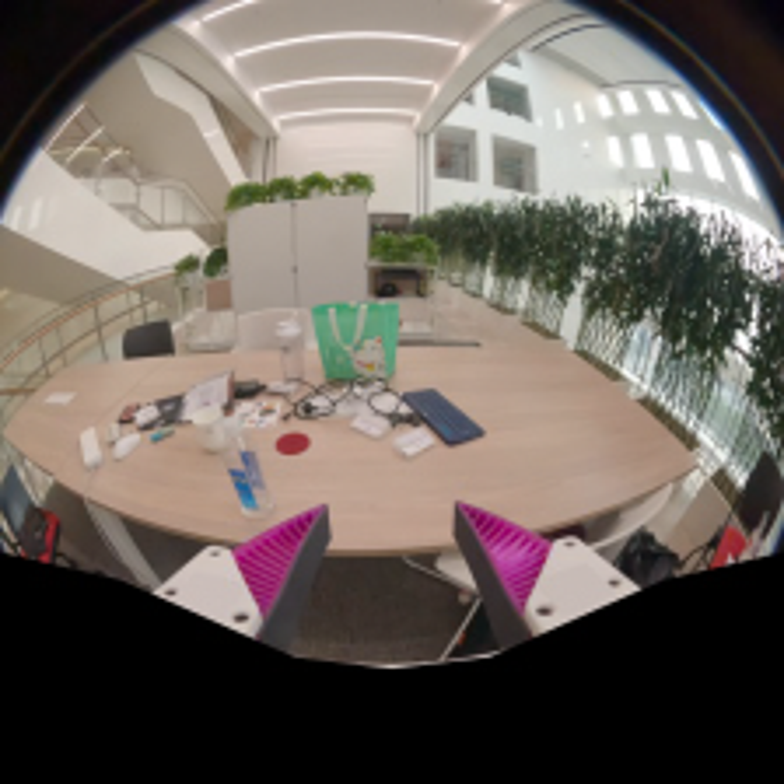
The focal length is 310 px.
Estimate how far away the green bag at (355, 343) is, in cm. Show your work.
Actual span ≈ 23.5 cm
Edges: (355, 306), (355, 376)
Apparent span = 376 − 306 = 70 px
Depth = focal length × actual span ÷ apparent span = 310 × 23.5 ÷ 70 = 104.1 cm
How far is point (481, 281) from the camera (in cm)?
434.4
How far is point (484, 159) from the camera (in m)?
5.448
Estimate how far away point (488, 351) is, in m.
1.402
